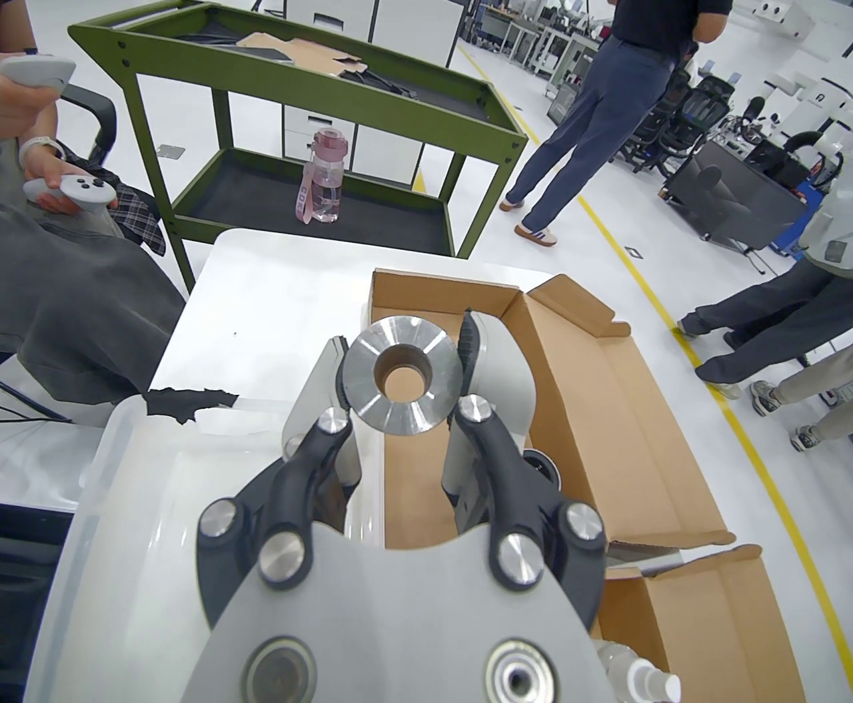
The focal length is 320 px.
How long is the pink bottle at its longest point? -> 0.220 m.
Could a parallel gripper set to 0.2 m close around the pink bottle? Write 1 for yes and 0 for no. -> 1
quick check: the green metal cart or the pink bottle closer to cam? -> The green metal cart.
